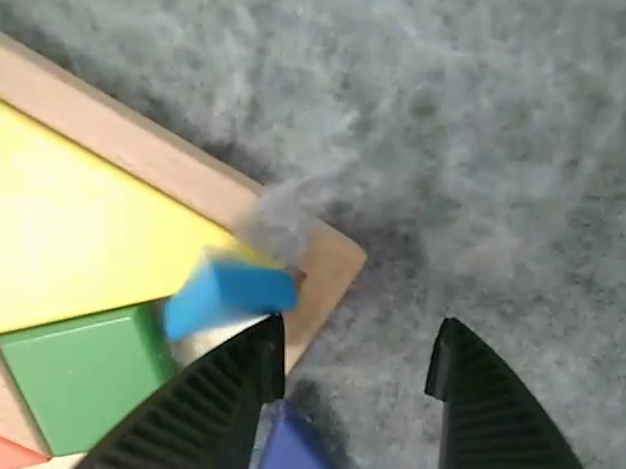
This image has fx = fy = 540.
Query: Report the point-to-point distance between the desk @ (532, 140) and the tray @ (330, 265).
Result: ~5.2 centimeters.
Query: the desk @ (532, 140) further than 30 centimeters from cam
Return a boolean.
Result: False
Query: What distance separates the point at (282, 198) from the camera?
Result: ~11.7 centimeters.
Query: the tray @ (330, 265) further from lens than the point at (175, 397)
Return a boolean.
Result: True
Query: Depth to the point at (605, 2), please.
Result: ~11.0 centimeters.
